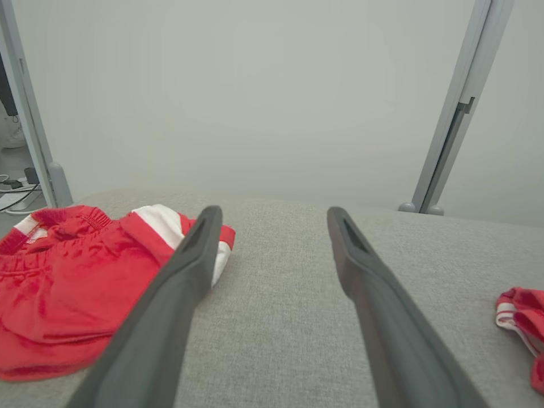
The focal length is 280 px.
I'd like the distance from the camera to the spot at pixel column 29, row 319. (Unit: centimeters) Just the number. 19.6
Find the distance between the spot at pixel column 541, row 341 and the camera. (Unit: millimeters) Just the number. 176
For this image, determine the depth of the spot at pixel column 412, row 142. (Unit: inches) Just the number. 24.3
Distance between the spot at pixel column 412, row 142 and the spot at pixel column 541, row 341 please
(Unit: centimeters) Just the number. 52.0
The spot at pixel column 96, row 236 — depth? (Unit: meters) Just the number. 0.250
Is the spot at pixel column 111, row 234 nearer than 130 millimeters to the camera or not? No
